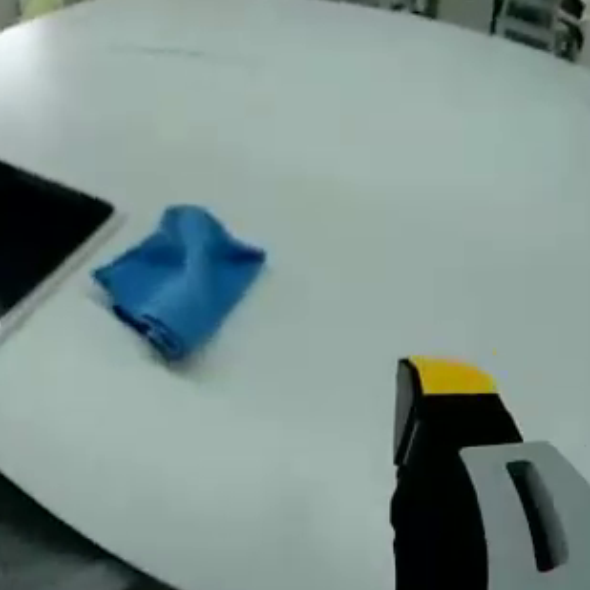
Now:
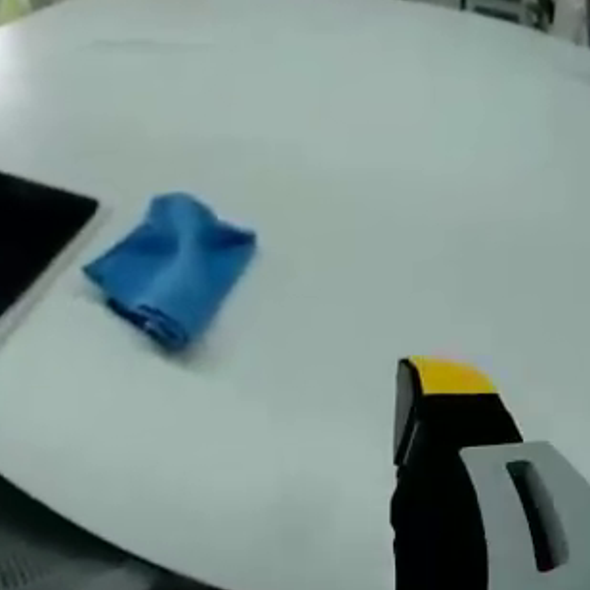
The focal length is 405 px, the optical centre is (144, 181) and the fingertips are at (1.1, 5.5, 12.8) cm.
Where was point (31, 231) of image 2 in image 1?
[47, 226]
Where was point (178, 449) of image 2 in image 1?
[170, 456]
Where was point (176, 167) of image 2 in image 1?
[192, 177]
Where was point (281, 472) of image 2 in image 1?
[271, 485]
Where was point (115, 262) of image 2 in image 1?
[123, 270]
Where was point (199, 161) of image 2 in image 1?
[215, 172]
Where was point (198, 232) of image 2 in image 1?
[208, 245]
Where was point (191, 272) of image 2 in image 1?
[198, 284]
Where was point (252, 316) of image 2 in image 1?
[255, 332]
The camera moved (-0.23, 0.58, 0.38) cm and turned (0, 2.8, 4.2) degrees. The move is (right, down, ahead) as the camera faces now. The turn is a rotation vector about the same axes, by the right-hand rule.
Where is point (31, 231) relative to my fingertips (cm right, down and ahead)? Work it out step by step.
Match in image 1: (47, 226)
Lens distortion: small
Without the rotation = (47, 226) rotated by (0, -2.8, -4.2) degrees = (29, 234)
Parallax in y = 234 - 231 = 3 px, too small to triangulate
Estimated depth ~ 29.7 cm
Right of the camera ~ -8.6 cm
Down from the camera ~ 3.8 cm
Offset = (right, down, depth) - fingertips = (-8.6, 3.8, 29.7) - (1.1, 5.5, 12.8) = (-9.7, -1.7, 16.9) cm
Would closing now pinch that exact spot? no
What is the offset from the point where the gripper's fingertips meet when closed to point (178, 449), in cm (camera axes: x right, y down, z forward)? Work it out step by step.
Match in image 1: (170, 456)
Lens distortion: too large to triangulate
Estimated depth ~ 16.1 cm
Right of the camera ~ 1.6 cm
Down from the camera ~ 12.7 cm
Offset = (right, down, depth) - fingertips = (1.6, 12.7, 16.1) - (1.1, 5.5, 12.8) = (0.5, 7.2, 3.3) cm
Would closing now pinch that exact spot? no
